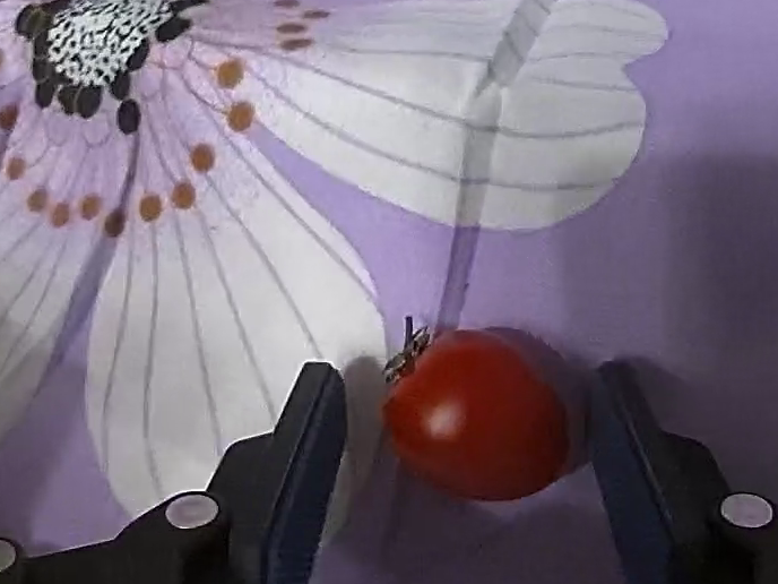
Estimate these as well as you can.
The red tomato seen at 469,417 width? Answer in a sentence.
The breadth of the red tomato seen at 469,417 is about 3.2 centimeters.
